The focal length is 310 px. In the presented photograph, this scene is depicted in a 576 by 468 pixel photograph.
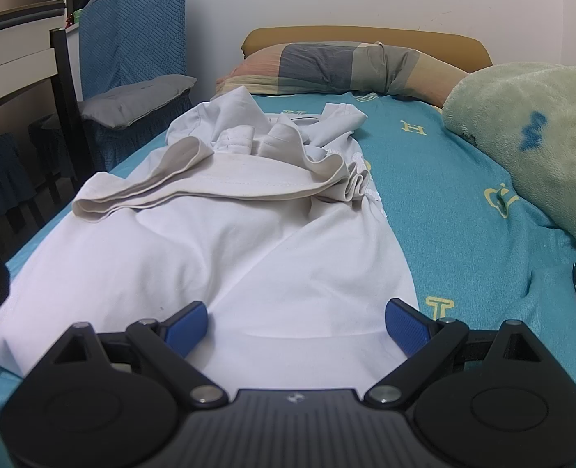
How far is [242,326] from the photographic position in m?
0.13

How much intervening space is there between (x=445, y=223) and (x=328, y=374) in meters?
0.17

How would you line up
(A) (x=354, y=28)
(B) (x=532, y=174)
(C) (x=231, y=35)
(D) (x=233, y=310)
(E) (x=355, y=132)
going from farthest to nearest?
(C) (x=231, y=35)
(A) (x=354, y=28)
(E) (x=355, y=132)
(B) (x=532, y=174)
(D) (x=233, y=310)

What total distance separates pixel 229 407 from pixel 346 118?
36.2cm

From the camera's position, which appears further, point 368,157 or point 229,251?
point 368,157

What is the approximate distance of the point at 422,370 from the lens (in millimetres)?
62

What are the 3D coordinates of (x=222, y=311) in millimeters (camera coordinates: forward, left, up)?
(137, 31, -36)

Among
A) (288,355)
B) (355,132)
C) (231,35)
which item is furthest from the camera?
(231,35)

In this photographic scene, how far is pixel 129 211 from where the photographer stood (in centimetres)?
18.9

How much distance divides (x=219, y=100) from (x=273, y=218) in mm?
197

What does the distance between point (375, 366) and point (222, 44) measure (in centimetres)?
123.9

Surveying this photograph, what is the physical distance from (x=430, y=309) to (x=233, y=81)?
0.64 m

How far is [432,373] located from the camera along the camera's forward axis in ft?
0.20

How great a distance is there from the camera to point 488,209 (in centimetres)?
24.4

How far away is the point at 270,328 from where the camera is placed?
0.420 feet

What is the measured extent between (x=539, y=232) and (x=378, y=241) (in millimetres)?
201

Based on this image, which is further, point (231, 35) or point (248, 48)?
point (231, 35)

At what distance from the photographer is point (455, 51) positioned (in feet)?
2.45

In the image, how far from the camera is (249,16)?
92.8cm

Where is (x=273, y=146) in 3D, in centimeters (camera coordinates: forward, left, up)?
(21.7, 1.1, 6.4)

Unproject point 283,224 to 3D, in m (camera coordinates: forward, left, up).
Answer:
(0.194, 0.003, 0.006)

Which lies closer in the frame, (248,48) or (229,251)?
(229,251)

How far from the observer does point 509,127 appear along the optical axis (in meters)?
0.28
